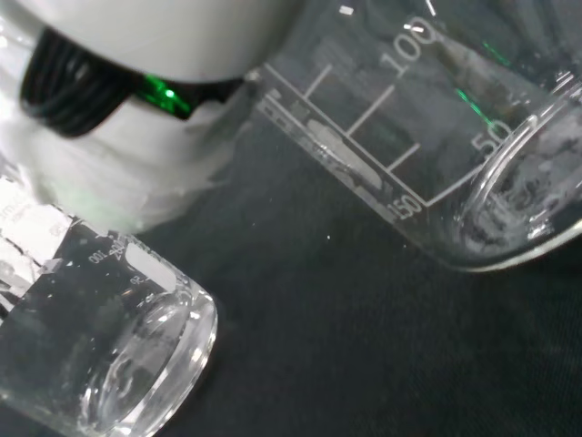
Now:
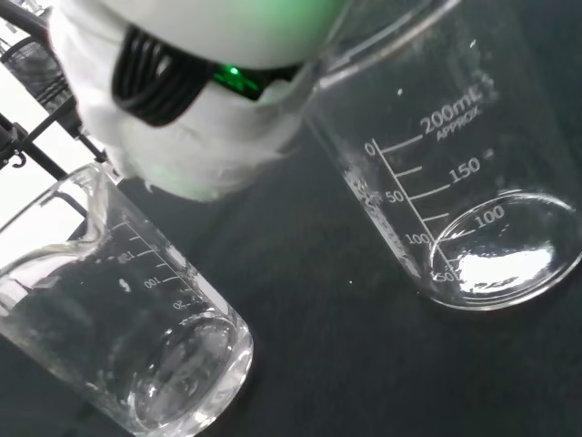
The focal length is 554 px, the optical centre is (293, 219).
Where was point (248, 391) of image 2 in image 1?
[211, 375]
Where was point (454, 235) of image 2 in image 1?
moved
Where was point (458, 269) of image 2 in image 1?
moved
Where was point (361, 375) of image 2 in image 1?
[328, 356]
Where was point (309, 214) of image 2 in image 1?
[299, 157]
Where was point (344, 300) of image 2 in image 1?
[321, 260]
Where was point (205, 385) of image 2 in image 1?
[156, 373]
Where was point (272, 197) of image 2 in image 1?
[266, 142]
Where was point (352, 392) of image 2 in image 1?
[316, 379]
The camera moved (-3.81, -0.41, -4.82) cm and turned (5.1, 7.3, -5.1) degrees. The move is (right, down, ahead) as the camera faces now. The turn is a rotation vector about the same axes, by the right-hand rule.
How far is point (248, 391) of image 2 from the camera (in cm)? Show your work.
Same point in image 1: (211, 375)
Lens distortion: small
Without the rotation = (211, 375) rotated by (-5.1, -7.3, 5.1) degrees = (117, 424)
Parallax in x = 117 - 248 = -131 px
Pixels from centre = 117 - 293 = -176 px
Depth = (focal length × move right - pixels from centre × move ahead) / parallax = (554 × (-3.81) - (-176) × (-4.82)) / (-131) = (-2110.74 - 848.32) / (-131) = -2959.06 / (-131) = 22.6 cm
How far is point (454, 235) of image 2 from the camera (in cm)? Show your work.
Same point in image 1: it moved, so can't triangulate
Depth by eye ≈ 17.8 cm
